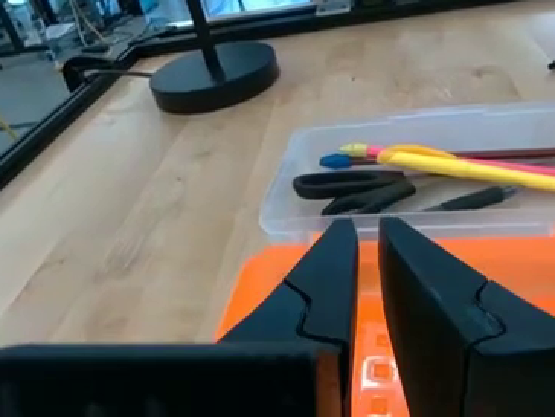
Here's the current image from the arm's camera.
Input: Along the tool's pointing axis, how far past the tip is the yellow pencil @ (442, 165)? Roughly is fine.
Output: 211 millimetres
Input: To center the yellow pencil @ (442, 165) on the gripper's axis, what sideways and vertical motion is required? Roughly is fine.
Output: right by 74 millimetres and down by 69 millimetres
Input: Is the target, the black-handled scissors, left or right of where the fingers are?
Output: right
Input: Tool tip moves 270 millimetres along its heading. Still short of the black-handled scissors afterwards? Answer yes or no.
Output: no
